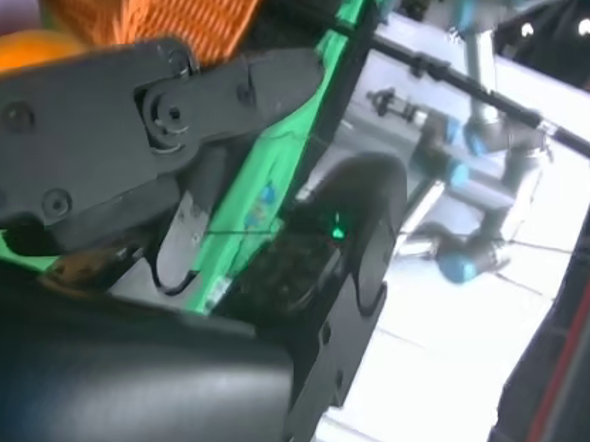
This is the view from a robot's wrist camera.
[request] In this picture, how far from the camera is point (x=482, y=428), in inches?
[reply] about 72.5 in
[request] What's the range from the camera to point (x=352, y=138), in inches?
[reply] about 65.2 in
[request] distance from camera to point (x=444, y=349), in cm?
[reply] about 189.8 cm
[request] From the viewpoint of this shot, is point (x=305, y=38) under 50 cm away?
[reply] no
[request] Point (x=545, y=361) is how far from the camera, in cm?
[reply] about 368.2 cm
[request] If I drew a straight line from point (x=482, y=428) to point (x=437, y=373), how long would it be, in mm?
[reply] about 234 mm
